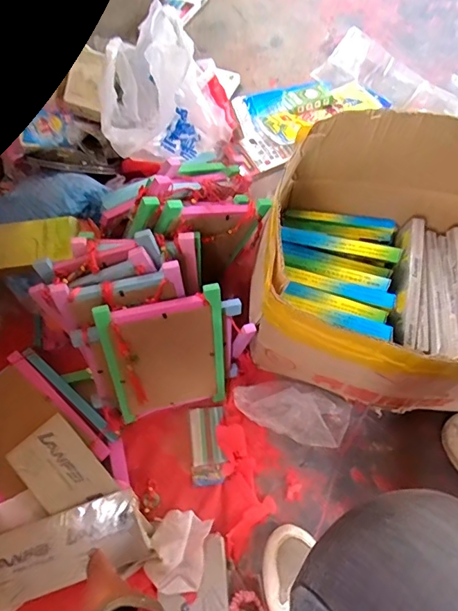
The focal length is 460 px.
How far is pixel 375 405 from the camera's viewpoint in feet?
2.112

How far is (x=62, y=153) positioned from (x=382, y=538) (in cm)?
77.2

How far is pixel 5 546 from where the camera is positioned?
1.910 feet

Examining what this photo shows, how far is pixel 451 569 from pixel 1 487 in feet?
1.883

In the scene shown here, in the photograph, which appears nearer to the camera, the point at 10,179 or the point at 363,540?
the point at 363,540

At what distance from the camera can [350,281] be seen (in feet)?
2.098

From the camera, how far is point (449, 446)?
66.3cm

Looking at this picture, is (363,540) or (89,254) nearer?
(363,540)

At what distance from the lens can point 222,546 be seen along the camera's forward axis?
1.967 ft

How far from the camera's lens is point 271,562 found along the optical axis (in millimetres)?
588

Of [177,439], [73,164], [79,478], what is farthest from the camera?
[73,164]

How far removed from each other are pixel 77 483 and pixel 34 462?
64 mm

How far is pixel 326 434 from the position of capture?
670mm

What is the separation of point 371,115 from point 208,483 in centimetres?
55.4

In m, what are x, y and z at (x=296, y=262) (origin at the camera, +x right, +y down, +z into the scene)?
(0.095, -0.061, 0.652)

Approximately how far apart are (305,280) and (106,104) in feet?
1.357

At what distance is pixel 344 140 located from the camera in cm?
66.3

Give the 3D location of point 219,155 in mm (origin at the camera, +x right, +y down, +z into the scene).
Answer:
(-20, -305, 936)

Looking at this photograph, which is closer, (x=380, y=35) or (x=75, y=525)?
(x=75, y=525)

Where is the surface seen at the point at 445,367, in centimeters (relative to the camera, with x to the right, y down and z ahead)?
(22.5, 6.4, 48.0)

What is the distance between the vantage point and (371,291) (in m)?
0.627

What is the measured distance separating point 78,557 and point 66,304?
1.051ft

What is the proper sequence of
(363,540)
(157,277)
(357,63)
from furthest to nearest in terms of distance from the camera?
(357,63) → (157,277) → (363,540)
